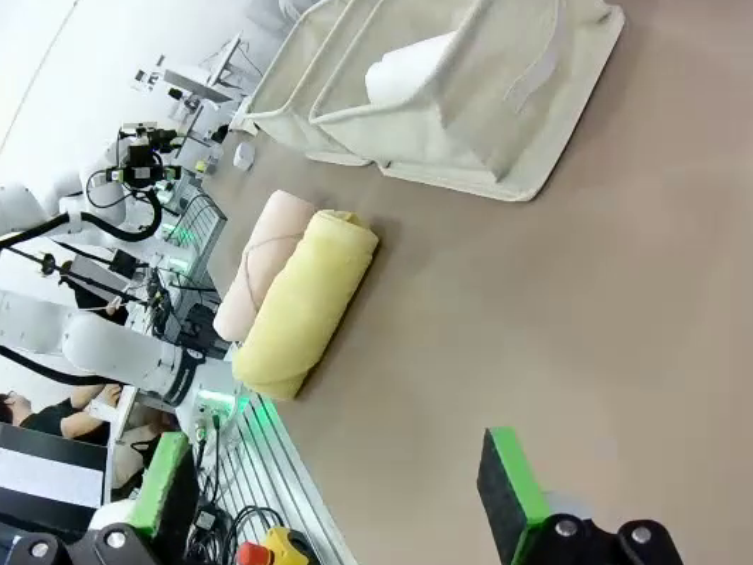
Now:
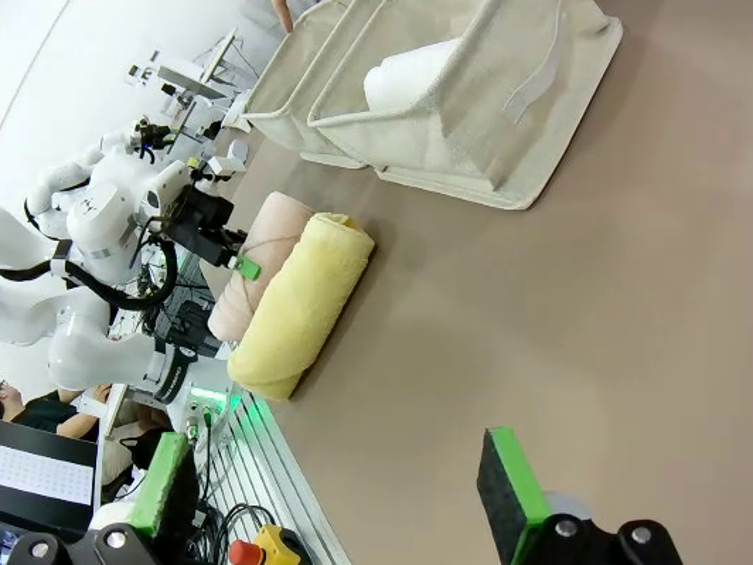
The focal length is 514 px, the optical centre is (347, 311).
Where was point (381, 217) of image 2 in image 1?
[385, 213]
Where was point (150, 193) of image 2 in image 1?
moved
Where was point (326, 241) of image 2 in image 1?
[329, 238]
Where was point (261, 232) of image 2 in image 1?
[264, 231]
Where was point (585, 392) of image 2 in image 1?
[592, 386]
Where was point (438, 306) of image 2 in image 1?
[442, 302]
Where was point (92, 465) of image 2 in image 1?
[102, 468]
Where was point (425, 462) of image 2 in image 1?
[430, 460]
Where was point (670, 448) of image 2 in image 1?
[680, 442]
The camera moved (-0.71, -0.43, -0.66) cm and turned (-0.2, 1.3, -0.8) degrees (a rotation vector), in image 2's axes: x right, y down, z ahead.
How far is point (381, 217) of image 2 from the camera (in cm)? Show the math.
Match in image 1: (385, 213)
Lens distortion: small
With the camera's turn undone = (385, 213) rotated by (0.2, -1.3, 0.8) degrees = (375, 212)
Disparity in x = 375 - 381 = -6 px, too small to triangulate
Estimated depth: about 58.8 cm
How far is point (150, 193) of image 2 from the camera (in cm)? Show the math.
Match in image 1: it moved, so can't triangulate
Estimated depth: about 68.4 cm
